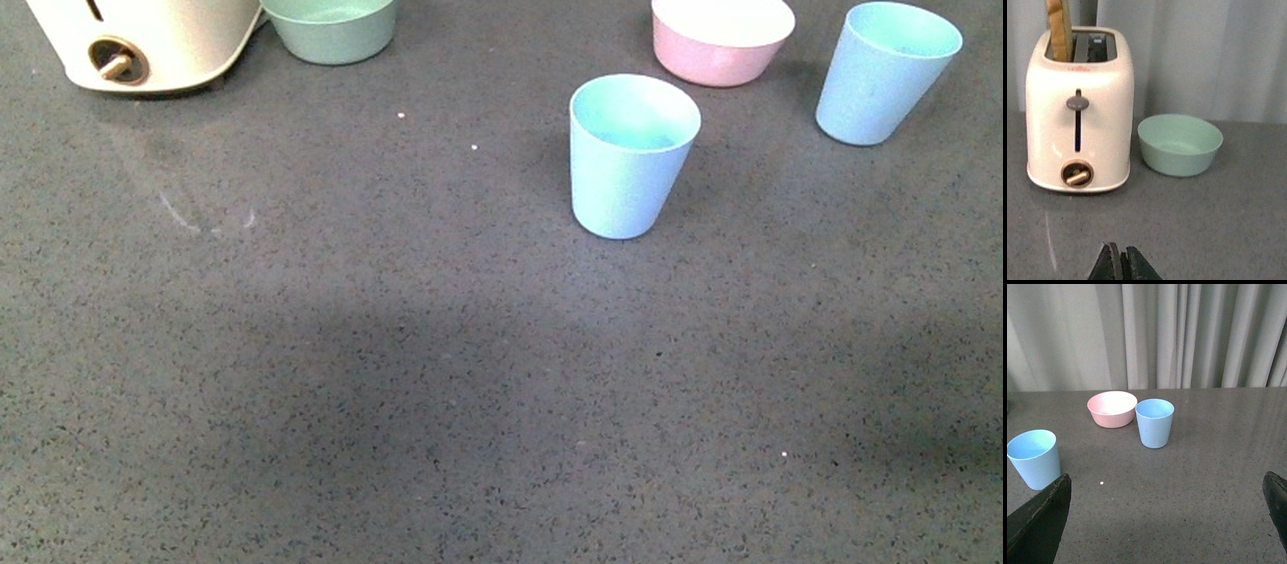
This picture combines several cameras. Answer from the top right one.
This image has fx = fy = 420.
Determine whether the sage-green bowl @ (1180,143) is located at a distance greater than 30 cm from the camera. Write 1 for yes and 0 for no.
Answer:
1
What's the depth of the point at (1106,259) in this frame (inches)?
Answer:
Roughly 3.5 in.
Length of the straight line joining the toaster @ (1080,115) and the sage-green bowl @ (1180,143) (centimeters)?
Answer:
Roughly 24.8 cm.
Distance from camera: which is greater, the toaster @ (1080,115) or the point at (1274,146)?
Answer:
The point at (1274,146).
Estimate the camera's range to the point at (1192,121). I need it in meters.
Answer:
Roughly 0.663 m.
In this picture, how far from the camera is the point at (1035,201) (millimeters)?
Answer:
Roughly 505 mm.
